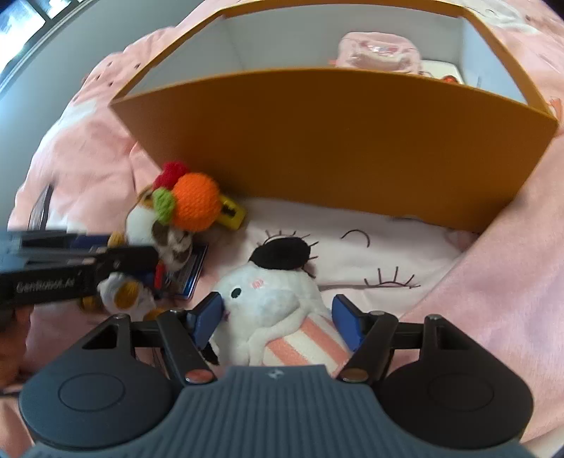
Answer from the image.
### Say the depth of the point at (246, 302). In cm, please.
13.2

### What is the true 3D distance from the point at (208, 39) to the point at (335, 224), in cm?
26.2

### what depth is the point at (235, 253) at
In cm, please.
22.0

### How far off is the point at (355, 244) from whoever took this picture, in cm?
19.6

### Give me the range from the camera to the point at (315, 39). In cm, please.
25.4

### Tell me the distance from the viewpoint to the point at (335, 224). In cm, please.
20.6

### I wonder if the point at (131, 140) is further away from the camera than the point at (208, 39). Reply YES or NO.
YES

